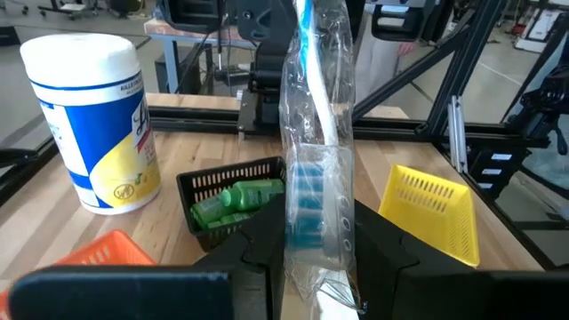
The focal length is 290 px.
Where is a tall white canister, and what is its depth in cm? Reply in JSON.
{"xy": [93, 124], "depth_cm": 31.7}
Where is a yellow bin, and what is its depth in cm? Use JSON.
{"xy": [428, 209], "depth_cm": 45.3}
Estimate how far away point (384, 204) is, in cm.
38.4
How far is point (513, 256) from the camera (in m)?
0.396
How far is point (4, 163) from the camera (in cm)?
42.3
